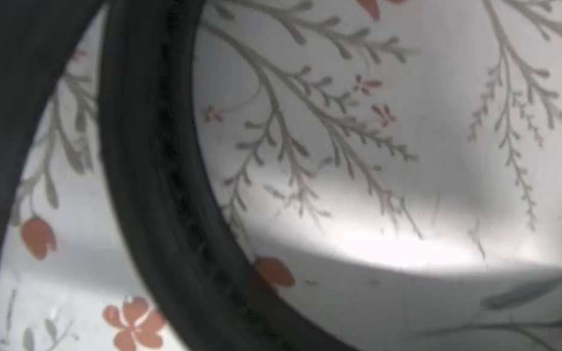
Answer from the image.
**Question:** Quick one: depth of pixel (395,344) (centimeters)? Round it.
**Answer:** That's 11 cm.

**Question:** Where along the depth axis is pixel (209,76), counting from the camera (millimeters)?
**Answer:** 100 mm or so.

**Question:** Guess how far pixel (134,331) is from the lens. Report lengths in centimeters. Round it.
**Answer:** Roughly 12 cm.

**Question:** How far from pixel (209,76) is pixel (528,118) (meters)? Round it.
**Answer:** Close to 0.08 m.

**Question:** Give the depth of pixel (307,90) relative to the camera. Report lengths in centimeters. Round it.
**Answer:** Pixel (307,90) sits about 10 cm away.

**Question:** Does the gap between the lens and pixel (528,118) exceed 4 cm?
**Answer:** yep

